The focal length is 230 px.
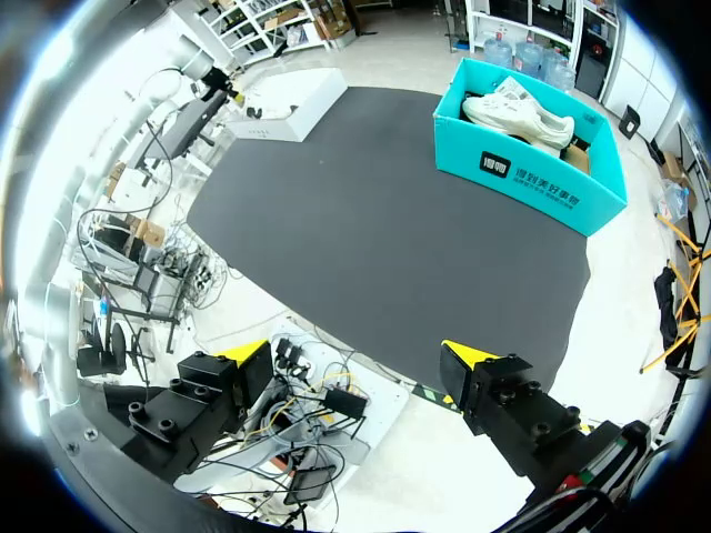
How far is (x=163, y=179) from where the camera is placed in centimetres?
243.2

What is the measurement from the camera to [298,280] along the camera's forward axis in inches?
19.59

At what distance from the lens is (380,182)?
50.6cm

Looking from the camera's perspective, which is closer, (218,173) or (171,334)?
(218,173)

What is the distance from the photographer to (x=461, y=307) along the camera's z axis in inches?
15.23

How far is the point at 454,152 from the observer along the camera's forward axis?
393 millimetres

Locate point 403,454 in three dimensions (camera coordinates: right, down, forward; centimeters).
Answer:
(24.0, 99.3, 89.1)

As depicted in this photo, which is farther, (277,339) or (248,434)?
(277,339)

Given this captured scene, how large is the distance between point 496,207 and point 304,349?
1.056m

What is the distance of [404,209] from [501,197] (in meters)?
0.215

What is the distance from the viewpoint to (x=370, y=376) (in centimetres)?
101.0

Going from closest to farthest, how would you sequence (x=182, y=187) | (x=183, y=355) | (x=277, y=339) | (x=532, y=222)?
(x=532, y=222), (x=277, y=339), (x=183, y=355), (x=182, y=187)

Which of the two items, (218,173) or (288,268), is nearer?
(288,268)

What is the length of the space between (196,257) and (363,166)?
1.810m

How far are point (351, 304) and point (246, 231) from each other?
1.197 feet

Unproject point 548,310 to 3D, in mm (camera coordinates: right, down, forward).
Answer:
(361, 91, 329)

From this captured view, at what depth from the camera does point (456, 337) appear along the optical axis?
1.231ft

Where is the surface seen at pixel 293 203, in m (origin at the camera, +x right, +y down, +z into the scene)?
(-0.159, -0.146, 0.563)

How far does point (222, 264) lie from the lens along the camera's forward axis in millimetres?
1618

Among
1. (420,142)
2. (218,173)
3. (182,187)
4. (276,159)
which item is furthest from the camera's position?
(182,187)

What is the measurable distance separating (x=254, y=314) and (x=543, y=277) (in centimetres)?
151.1

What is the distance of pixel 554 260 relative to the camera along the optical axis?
34.7 centimetres

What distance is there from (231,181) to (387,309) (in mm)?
656
